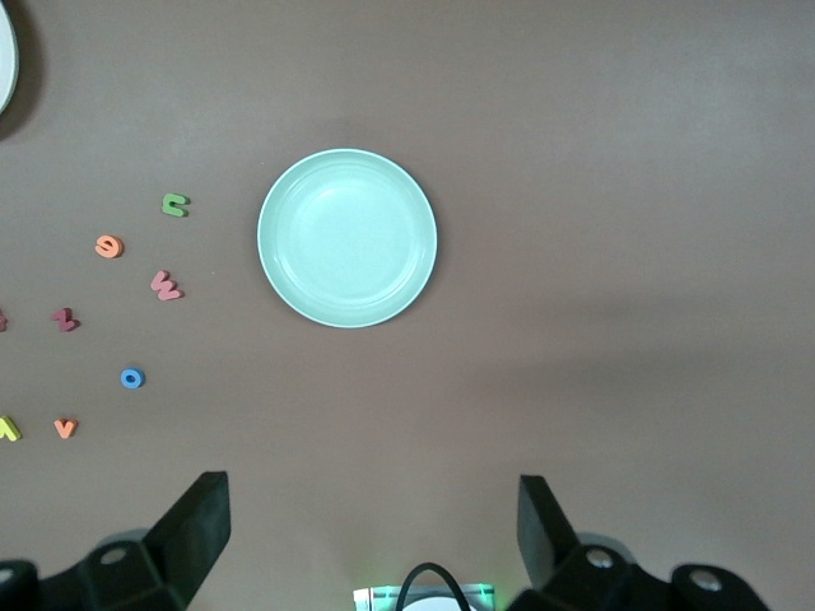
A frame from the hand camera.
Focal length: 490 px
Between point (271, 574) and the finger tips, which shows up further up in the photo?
The finger tips.
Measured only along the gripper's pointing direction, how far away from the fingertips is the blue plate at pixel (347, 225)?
41.5 centimetres.
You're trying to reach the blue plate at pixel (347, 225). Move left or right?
Left.
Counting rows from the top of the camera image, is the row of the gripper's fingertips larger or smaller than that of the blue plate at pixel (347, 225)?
Larger.
